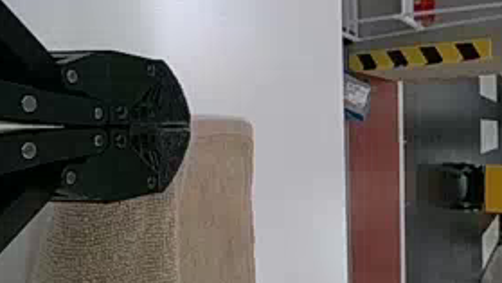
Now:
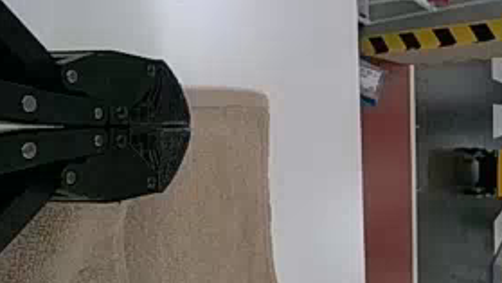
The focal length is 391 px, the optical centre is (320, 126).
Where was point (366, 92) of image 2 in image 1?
[353, 108]
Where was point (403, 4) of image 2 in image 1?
[391, 23]
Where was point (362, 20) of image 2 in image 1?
[351, 38]
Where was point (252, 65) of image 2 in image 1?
[238, 92]
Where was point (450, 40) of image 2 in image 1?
[437, 58]
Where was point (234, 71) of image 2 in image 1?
[220, 98]
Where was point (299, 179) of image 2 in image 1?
[282, 200]
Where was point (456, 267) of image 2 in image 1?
[444, 282]
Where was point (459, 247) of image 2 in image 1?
[447, 262]
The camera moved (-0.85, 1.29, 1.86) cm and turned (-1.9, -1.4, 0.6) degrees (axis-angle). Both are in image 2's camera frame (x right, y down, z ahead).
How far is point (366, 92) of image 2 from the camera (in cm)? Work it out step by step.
Same point in image 1: (353, 108)
Lens distortion: small
Without the rotation = (353, 108) rotated by (1.9, 1.4, -0.6) degrees = (362, 95)
Shift in x = 362 - 366 = -4 px, too small to triangulate
Depth ≈ 215.3 cm
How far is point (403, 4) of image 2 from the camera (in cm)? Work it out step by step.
Same point in image 1: (391, 23)
Lens distortion: small
Without the rotation = (391, 23) rotated by (1.9, 1.4, -0.6) degrees = (400, 8)
Shift in y = 8 - 4 = 4 px, too small to triangulate
Depth ≈ 210.7 cm
